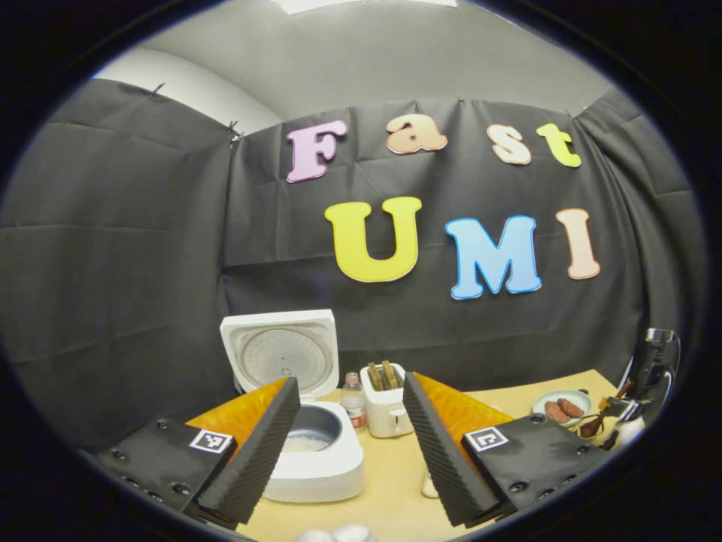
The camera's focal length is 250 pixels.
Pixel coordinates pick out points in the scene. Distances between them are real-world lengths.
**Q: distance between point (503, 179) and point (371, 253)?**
64.0 centimetres

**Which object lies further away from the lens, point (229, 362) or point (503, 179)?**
point (229, 362)

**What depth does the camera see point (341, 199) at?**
93.8 centimetres

